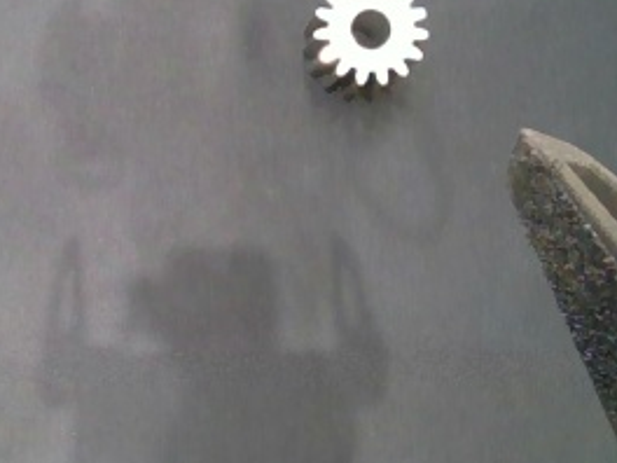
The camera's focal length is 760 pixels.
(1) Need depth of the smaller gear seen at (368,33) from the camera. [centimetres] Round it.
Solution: It's about 30 centimetres away.
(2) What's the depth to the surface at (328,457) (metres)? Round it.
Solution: I'd say 0.31 metres.
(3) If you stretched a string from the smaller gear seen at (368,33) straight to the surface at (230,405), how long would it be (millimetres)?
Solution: 153 millimetres
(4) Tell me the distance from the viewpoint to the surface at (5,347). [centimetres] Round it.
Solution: The depth is 28 centimetres.
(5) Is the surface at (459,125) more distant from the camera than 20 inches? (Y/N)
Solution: N
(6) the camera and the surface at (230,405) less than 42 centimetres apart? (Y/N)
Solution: Y
